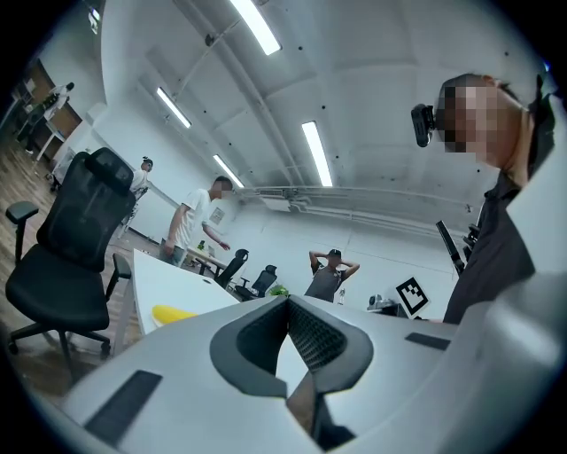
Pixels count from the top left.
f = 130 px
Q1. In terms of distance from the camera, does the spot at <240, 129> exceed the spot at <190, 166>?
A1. no

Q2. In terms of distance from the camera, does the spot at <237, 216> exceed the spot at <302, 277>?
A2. yes

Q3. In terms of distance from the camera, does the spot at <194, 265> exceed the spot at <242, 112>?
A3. yes

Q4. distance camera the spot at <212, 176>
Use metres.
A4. 4.22

